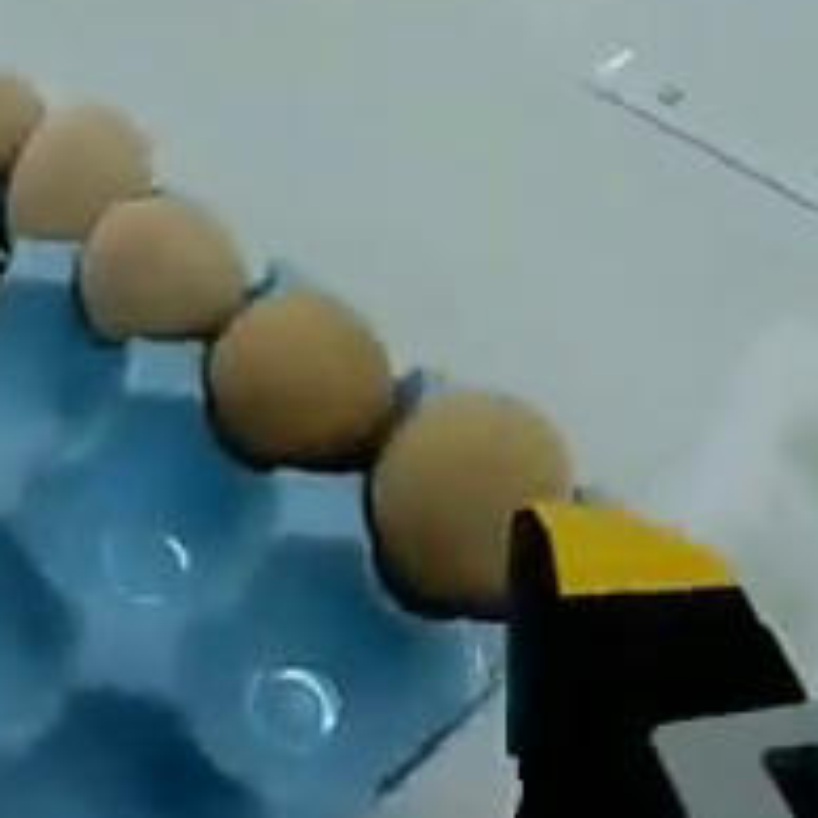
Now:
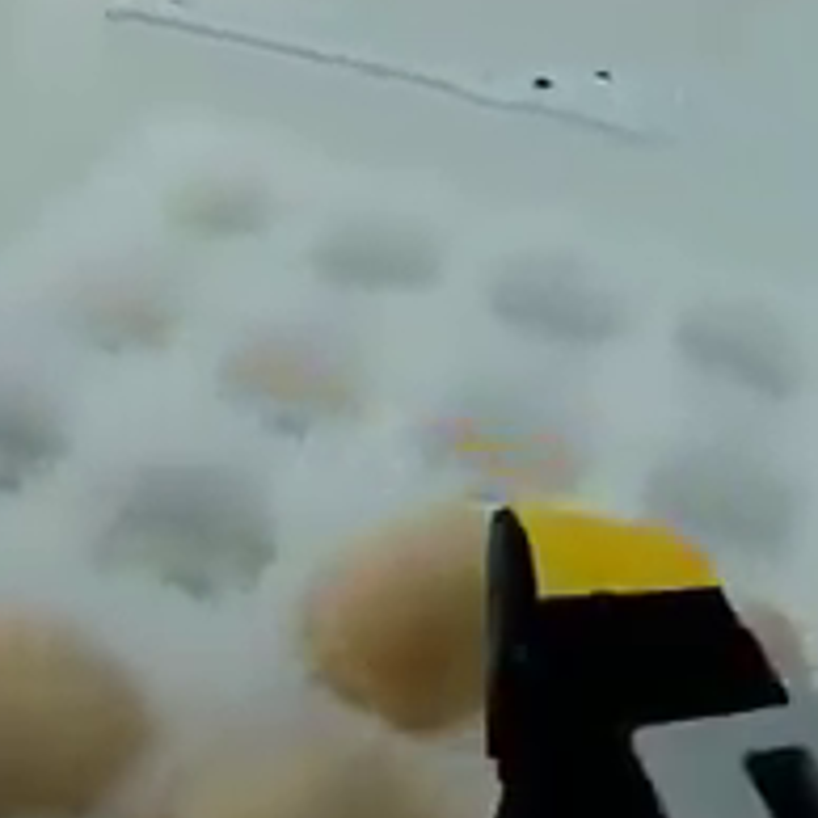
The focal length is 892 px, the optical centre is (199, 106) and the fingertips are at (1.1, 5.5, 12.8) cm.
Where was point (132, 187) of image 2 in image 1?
[756, 417]
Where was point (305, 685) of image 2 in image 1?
out of view
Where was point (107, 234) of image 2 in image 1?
[745, 485]
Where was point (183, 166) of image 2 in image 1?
[799, 394]
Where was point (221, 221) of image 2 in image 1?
out of view
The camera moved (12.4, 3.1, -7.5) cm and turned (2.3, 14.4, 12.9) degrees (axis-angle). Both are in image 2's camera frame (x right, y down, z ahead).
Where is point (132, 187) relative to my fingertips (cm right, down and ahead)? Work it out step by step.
In image 1: (756, 417)
Lens distortion: too large to triangulate
Estimated depth ~ 27.9 cm
Right of the camera = (x - centre x) * depth / focal length = (132 - 199) * 27.9 / 892 = -2.1 cm
Down from the camera = (y - centre y) * depth / focal length = (187 - 106) * 27.9 / 892 = 2.5 cm
Offset = (right, down, depth) - fingertips = (-2.1, 2.5, 27.9) - (1.1, 5.5, 12.8) = (-3.2, -3.0, 15.1) cm
Would the fingertips close on that exact spot? no
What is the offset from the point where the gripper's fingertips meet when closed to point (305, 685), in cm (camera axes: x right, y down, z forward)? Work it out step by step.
In image 1: out of view, so can't triangulate
Estimated depth ~ 13.4 cm
Right of the camera ~ 1.9 cm
Down from the camera ~ 10.3 cm
Offset = (right, down, depth) - fingertips = (1.9, 10.3, 13.4) - (1.1, 5.5, 12.8) = (0.8, 4.8, 0.6) cm
Would the fingertips close on that exact spot? no
